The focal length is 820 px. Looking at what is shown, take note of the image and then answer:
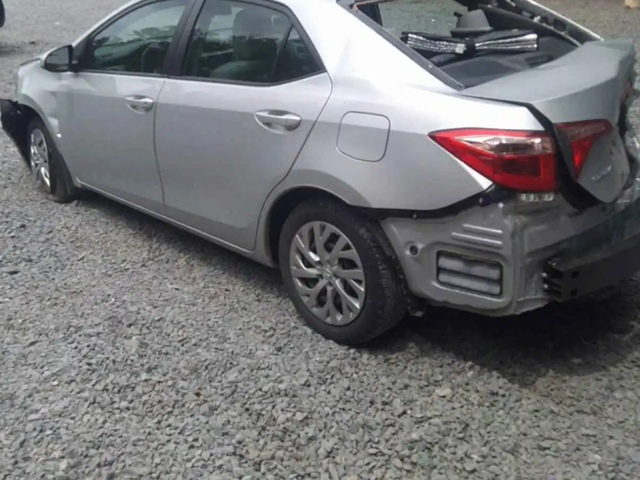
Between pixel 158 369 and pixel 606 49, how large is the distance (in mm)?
2707

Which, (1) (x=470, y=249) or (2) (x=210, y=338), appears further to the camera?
(2) (x=210, y=338)

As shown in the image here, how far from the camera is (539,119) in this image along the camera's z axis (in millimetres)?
3189

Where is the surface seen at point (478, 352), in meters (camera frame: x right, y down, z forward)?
(0.74, 0.53, 3.91)

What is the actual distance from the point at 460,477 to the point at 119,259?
2730 millimetres

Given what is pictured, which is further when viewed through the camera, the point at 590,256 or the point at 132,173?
the point at 132,173

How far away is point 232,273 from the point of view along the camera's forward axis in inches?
190

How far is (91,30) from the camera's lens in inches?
213

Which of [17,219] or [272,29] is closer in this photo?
[272,29]

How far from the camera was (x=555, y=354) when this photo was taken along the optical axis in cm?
387

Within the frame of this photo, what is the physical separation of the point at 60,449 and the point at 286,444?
2.93ft

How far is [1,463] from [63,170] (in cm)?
302

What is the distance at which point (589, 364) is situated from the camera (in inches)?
148

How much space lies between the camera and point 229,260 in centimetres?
501

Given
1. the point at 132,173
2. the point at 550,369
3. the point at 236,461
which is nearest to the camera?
the point at 236,461

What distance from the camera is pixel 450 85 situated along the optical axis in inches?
135

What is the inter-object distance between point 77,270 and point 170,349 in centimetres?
121

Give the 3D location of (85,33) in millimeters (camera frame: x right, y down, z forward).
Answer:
(-1574, -1387, 5389)

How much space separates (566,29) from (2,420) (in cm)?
346

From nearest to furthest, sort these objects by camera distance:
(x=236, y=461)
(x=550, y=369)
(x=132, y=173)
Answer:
1. (x=236, y=461)
2. (x=550, y=369)
3. (x=132, y=173)

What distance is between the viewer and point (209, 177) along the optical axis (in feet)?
14.2

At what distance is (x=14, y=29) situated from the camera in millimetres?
15872

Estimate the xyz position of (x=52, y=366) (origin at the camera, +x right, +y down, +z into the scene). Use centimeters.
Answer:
(-125, 59, 381)
